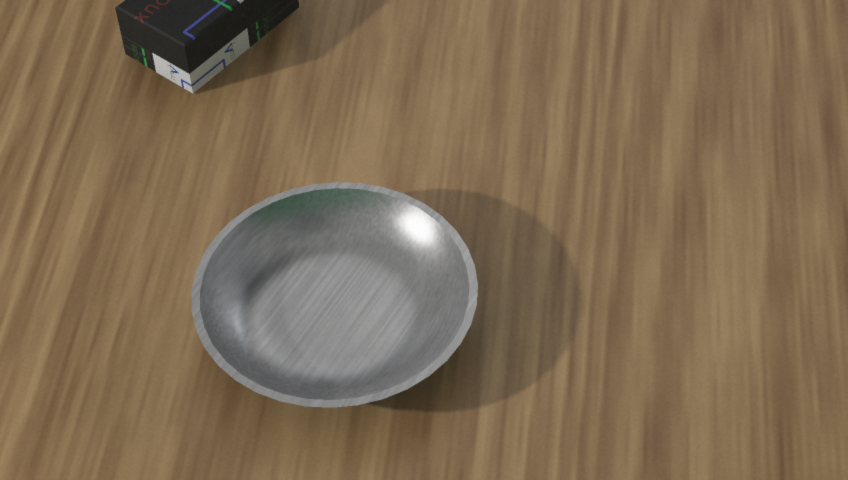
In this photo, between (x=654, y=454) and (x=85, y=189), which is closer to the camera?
(x=654, y=454)

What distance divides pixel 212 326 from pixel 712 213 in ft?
0.633

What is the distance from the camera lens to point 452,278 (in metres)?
0.547

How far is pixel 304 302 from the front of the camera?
1.810 feet

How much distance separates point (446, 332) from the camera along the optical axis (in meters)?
0.533

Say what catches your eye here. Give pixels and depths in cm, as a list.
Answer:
- bowl (334,294): 55.4 cm

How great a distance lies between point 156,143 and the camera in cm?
61.0

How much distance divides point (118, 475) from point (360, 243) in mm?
124

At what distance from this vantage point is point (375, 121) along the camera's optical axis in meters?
0.616

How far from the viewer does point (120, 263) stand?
0.570 m

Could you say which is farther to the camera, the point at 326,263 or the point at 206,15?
the point at 206,15

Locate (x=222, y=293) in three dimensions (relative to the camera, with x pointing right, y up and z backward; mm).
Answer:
(-72, -19, -546)

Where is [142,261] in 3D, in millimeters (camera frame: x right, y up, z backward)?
(-104, -8, -571)

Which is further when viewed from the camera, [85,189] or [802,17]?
[802,17]

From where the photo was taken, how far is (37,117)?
620 millimetres

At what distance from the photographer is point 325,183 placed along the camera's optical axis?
0.570m

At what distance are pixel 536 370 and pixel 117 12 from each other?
23.1 centimetres

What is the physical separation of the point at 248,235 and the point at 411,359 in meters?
0.079
